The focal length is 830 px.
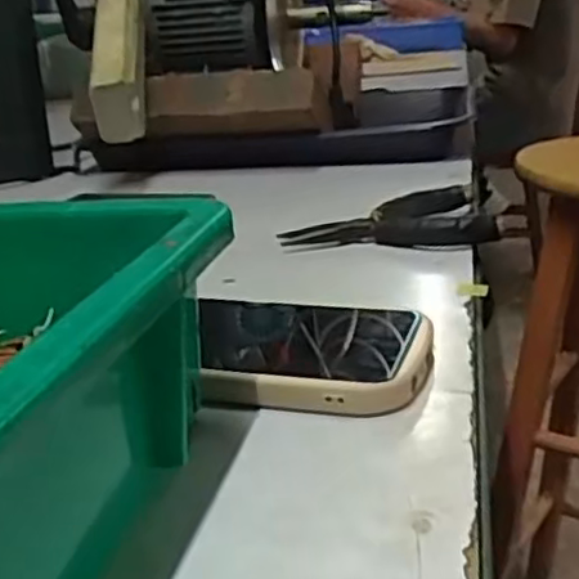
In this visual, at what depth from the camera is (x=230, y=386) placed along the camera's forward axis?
0.311 meters

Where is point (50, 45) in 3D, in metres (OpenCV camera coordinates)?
(-0.427, -0.436, 1.469)

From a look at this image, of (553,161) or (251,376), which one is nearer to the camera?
(251,376)

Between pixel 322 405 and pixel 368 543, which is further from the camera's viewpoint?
pixel 322 405

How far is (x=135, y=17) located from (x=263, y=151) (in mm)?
154

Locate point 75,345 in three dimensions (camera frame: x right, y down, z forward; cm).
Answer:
(-4.5, 1.2, 17.4)

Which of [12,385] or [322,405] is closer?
[12,385]

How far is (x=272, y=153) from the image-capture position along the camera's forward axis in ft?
2.369

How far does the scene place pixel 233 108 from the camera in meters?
0.690

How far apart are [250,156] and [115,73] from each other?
149 millimetres

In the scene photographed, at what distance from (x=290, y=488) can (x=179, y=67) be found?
63.5cm

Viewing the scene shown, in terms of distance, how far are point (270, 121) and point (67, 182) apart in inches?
7.88

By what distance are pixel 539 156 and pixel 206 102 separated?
1.303 ft

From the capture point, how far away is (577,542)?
134.3 centimetres

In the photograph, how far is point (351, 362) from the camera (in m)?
0.499

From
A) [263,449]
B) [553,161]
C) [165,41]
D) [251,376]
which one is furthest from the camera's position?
[553,161]

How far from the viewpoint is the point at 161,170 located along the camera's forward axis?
29.71 inches

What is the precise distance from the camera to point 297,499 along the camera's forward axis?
25.0 centimetres

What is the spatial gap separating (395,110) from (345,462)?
0.722 m

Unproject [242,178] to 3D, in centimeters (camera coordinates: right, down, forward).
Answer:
(-4.1, -9.6, 71.3)

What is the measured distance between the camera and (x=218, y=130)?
70.8cm

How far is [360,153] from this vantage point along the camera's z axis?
710 millimetres

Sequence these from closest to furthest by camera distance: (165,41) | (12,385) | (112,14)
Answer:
(12,385) → (112,14) → (165,41)
